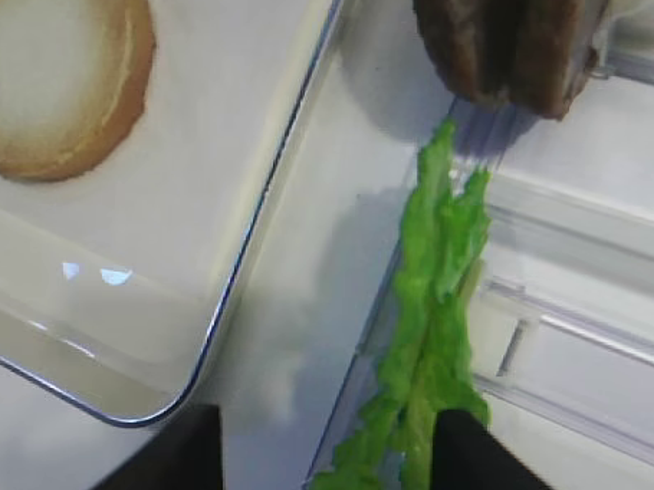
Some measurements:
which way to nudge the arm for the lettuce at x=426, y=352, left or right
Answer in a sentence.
Relative to the end effector, the lettuce at x=426, y=352 falls on the right.
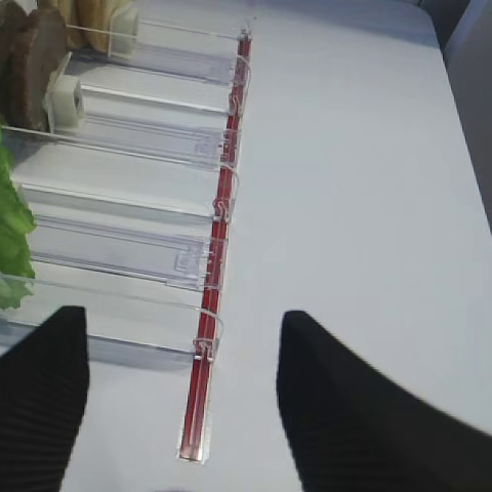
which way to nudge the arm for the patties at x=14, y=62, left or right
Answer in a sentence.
Relative to the end effector, the patties at x=14, y=62 falls on the left.
